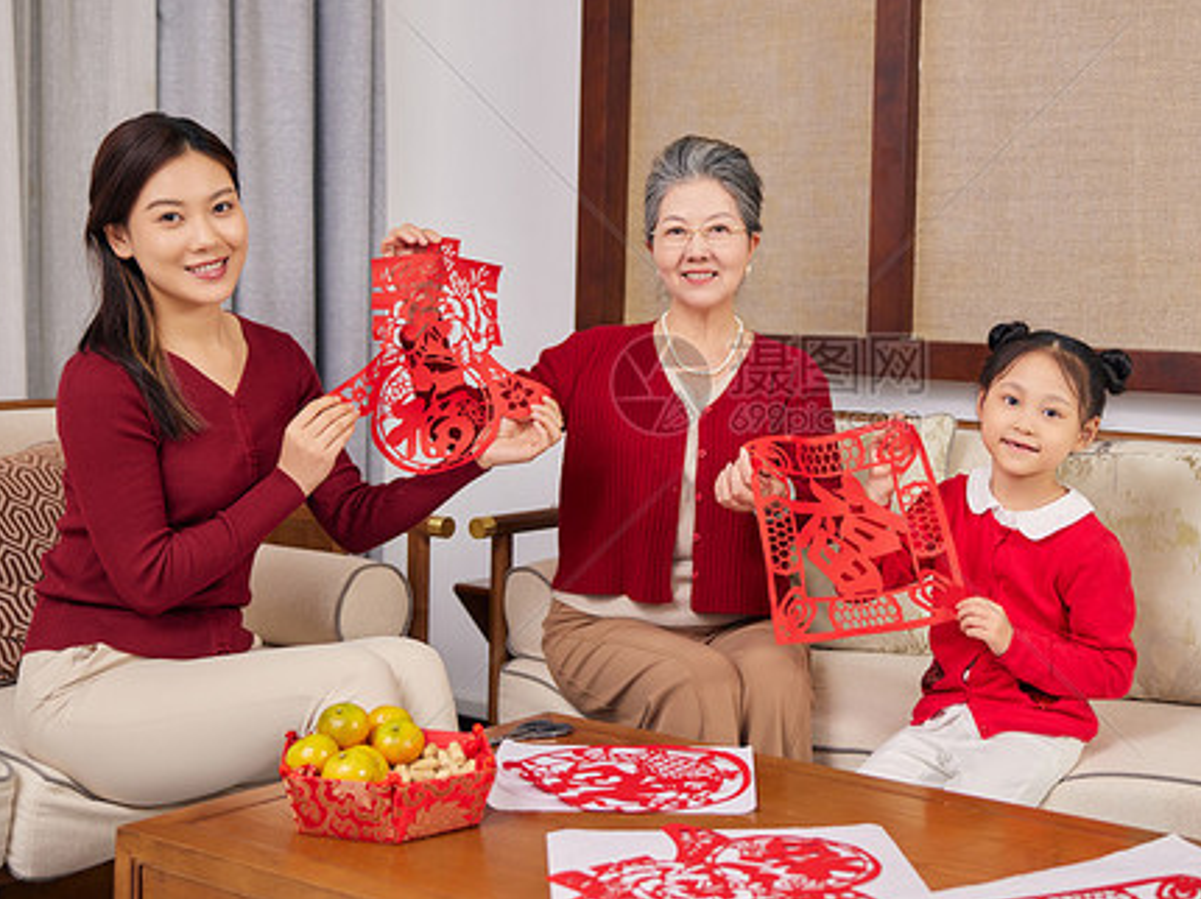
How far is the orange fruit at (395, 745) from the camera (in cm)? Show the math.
Opposite edges: (371, 741), (425, 741)
Actual size ≈ 5.7 cm
Size in the image = 425 - 371 = 54 px
Focal length ≈ 1490 px
Depth = focal length × actual size / size in the image = 1490 × 5.7 / 54 = 157.3 cm
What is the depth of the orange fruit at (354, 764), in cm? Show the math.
Opposite edges: (323, 765), (389, 770)
Actual size ≈ 6.6 cm
Size in the image = √((389 - 323)² + (770 - 765)²) = 66 px
Depth = focal length × actual size / size in the image = 1490 × 6.6 / 66 = 149.0 cm
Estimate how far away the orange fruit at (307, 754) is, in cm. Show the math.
Opposite edges: (284, 751), (338, 751)
Actual size ≈ 5.5 cm
Size in the image = 338 - 284 = 54 px
Depth = focal length × actual size / size in the image = 1490 × 5.5 / 54 = 151.8 cm
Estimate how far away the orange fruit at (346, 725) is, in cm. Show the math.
Opposite edges: (315, 725), (370, 725)
Actual size ≈ 5.8 cm
Size in the image = 370 - 315 = 55 px
Depth = focal length × actual size / size in the image = 1490 × 5.8 / 55 = 157.1 cm
